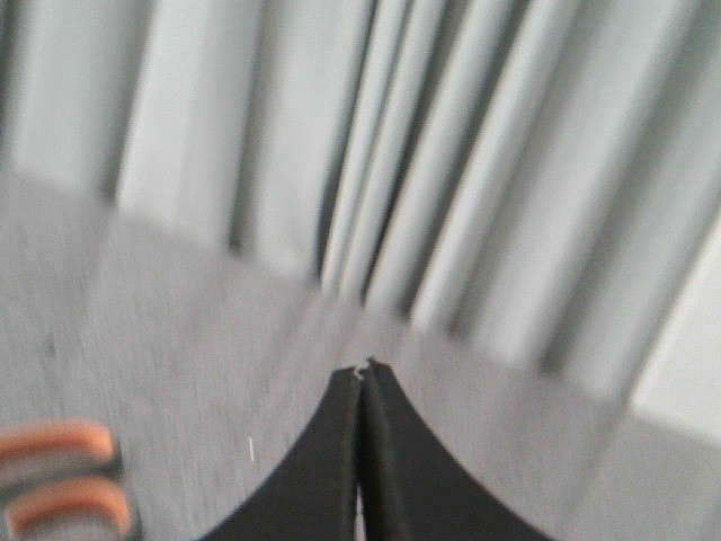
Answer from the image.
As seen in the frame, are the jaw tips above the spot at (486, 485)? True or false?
True.
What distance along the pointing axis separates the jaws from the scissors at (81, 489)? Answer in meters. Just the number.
0.085
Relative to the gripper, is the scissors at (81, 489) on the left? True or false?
True.
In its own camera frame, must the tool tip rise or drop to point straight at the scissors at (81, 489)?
down
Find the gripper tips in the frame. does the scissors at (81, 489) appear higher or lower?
Lower.
